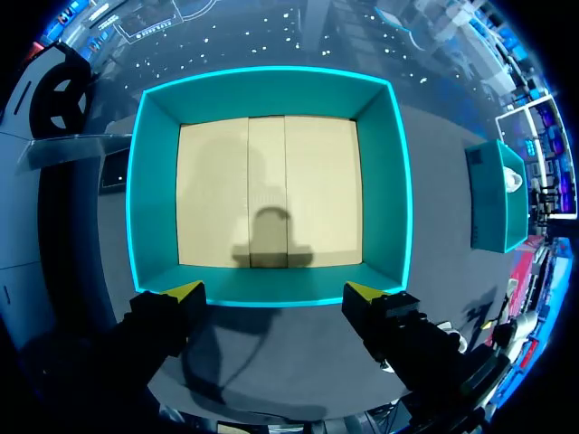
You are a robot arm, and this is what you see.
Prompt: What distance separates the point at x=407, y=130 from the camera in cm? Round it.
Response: 34 cm

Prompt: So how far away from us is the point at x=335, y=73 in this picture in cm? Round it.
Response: 20 cm

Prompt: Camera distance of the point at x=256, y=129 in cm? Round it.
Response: 33 cm

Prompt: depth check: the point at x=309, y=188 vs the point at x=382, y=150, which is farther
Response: The point at x=309, y=188

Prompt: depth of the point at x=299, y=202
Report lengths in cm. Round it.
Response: 33 cm

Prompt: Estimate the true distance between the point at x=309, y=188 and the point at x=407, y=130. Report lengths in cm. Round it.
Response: 28 cm

